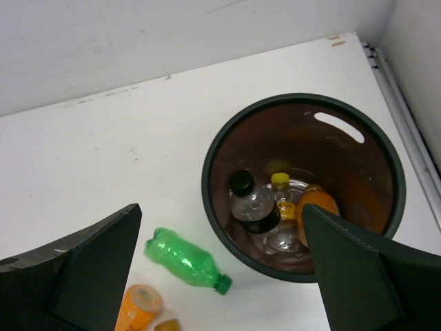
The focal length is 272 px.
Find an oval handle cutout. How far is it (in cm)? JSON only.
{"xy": [339, 126], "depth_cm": 30.5}
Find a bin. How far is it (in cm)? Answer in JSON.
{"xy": [289, 138], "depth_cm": 35.9}
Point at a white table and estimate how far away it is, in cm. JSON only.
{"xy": [104, 159], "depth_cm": 60.8}
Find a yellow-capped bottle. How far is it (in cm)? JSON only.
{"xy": [280, 196], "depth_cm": 43.6}
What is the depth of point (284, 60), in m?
0.61
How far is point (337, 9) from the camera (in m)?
0.55
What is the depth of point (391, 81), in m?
0.57
